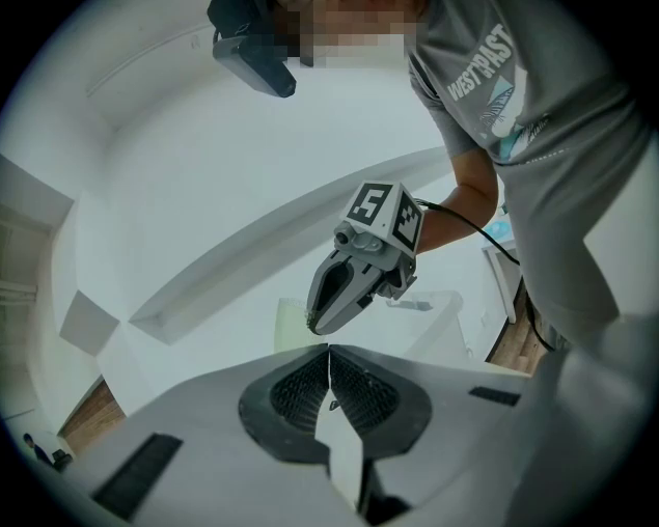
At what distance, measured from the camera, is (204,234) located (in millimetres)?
406

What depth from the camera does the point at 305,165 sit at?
0.49 metres

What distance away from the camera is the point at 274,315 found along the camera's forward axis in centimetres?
56.6

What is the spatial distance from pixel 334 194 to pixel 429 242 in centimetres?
50.7

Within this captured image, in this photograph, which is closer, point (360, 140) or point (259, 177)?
point (259, 177)

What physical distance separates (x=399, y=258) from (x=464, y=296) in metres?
0.94

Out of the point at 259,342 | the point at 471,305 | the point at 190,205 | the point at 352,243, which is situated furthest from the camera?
the point at 471,305

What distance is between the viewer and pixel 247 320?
21.32 inches

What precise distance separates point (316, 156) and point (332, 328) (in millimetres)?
571

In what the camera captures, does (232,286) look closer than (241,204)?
No

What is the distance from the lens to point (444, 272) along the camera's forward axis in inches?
28.98

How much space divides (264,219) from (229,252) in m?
0.19

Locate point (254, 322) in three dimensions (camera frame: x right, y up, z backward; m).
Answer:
(-0.288, -0.226, -0.547)

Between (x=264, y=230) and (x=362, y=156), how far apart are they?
48.0 centimetres

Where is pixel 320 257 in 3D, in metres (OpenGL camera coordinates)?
(-0.038, 0.023, -0.638)

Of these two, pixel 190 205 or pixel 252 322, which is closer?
pixel 190 205

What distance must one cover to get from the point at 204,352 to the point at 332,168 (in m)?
0.87

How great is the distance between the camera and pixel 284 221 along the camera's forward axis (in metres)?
0.59

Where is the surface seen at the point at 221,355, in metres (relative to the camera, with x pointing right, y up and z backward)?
(-0.431, -0.365, -0.495)

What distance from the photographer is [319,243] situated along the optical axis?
2.114 feet

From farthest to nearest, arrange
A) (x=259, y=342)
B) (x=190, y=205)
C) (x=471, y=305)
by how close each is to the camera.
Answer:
1. (x=471, y=305)
2. (x=259, y=342)
3. (x=190, y=205)

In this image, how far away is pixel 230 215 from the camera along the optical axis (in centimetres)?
42.7

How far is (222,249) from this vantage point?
1.499 ft
